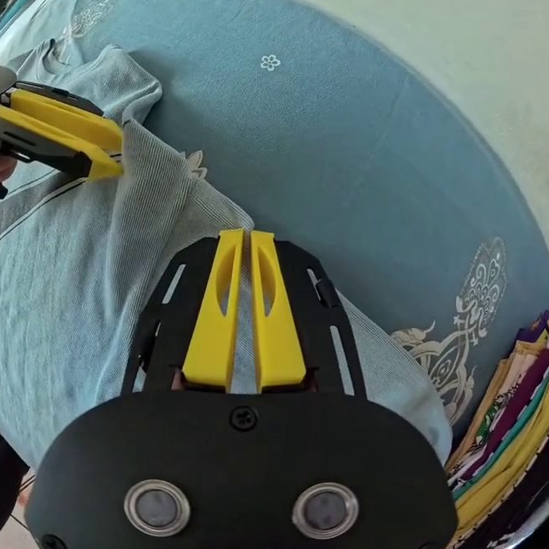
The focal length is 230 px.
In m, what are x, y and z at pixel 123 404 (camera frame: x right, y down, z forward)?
(-0.036, 0.034, 0.046)

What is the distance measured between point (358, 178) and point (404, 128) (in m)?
0.091

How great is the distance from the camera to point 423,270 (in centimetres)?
22.6

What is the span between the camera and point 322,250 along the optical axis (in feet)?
0.697

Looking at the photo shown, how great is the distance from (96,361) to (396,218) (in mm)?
354

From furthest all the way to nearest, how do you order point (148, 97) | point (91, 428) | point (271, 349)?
point (148, 97) → point (271, 349) → point (91, 428)

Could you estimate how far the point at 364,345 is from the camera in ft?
0.709

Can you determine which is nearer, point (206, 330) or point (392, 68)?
point (206, 330)

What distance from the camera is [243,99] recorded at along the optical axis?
0.188 metres

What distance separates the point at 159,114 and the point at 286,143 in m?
0.136

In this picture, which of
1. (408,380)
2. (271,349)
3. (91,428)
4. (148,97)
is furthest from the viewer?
(408,380)

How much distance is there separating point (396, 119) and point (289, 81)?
0.412 ft

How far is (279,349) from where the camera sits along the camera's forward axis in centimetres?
7.2

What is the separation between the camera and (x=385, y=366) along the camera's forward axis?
0.224 m

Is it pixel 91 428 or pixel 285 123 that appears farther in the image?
pixel 285 123

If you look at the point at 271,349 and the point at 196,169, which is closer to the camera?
the point at 271,349

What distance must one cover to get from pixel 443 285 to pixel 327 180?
17.7 centimetres

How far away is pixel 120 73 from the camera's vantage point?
15.5cm

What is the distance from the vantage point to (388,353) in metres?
0.222

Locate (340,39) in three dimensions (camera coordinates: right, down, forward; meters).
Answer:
(0.094, -0.278, 0.188)

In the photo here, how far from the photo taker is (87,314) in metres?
0.197

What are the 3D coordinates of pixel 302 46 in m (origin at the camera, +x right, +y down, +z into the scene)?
(0.043, -0.255, 0.186)

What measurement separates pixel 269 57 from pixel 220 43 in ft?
0.209
